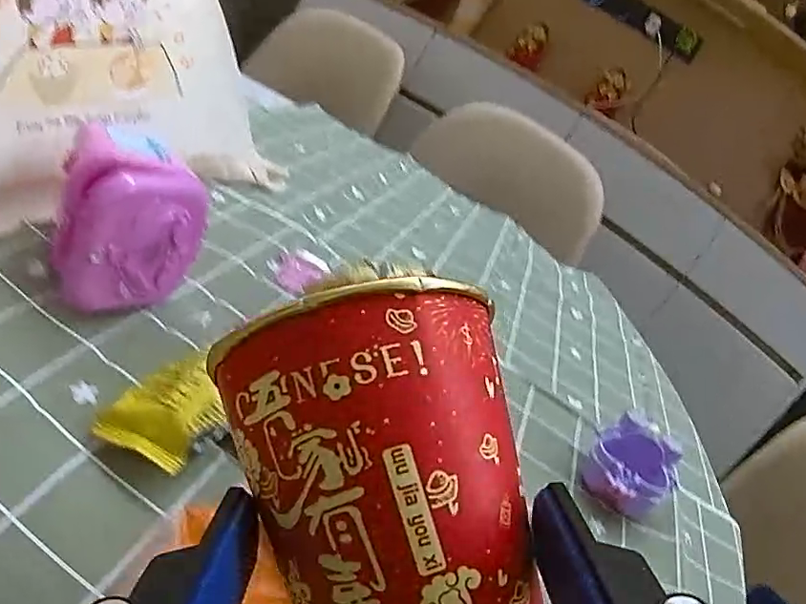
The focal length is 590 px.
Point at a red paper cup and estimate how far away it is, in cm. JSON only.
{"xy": [363, 398], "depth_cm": 9.9}
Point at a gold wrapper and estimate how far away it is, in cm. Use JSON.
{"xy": [157, 419], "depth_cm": 23.8}
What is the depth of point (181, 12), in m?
0.402
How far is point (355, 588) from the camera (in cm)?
9.7
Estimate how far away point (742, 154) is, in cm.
130.6
